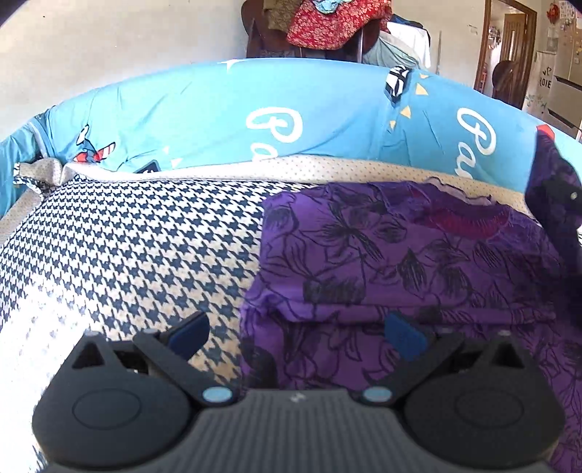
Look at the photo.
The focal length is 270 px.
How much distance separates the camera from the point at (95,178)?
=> around 40.8 cm
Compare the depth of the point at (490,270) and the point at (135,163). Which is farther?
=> the point at (135,163)
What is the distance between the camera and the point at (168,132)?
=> around 38.2 cm
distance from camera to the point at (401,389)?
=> around 6.1 cm
